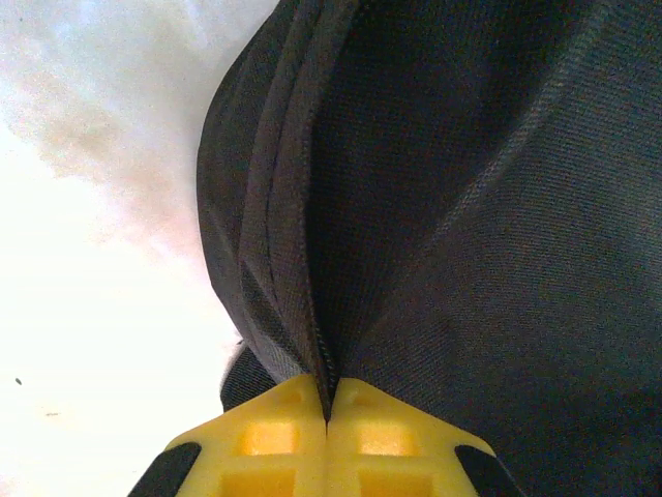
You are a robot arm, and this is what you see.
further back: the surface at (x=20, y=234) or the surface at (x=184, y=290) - The surface at (x=184, y=290).
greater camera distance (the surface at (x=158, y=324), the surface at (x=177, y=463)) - The surface at (x=158, y=324).
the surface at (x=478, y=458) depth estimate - 6.0 cm.
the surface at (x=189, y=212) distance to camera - 16.8 cm.
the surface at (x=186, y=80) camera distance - 15.6 cm.
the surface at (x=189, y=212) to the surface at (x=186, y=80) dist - 5.2 cm.
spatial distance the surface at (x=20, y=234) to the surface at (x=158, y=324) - 6.1 cm.
